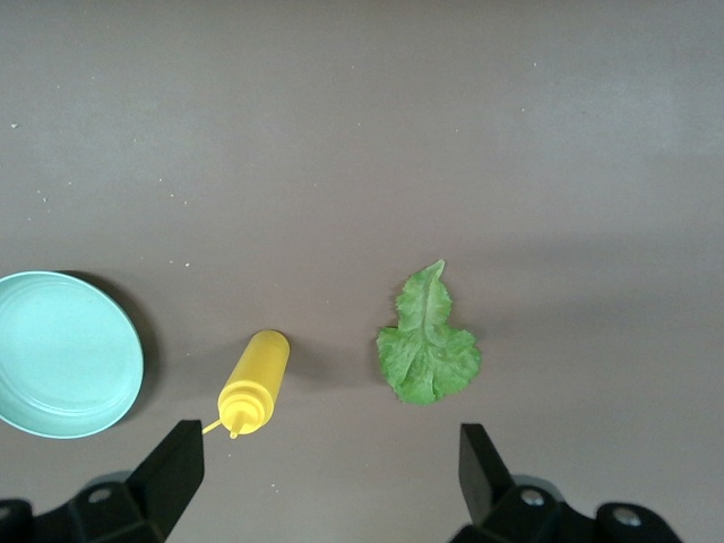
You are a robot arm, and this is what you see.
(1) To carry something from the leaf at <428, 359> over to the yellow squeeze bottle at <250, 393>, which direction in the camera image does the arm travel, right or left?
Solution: left
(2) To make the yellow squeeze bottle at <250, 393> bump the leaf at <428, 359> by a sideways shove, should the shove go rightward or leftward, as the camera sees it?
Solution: rightward
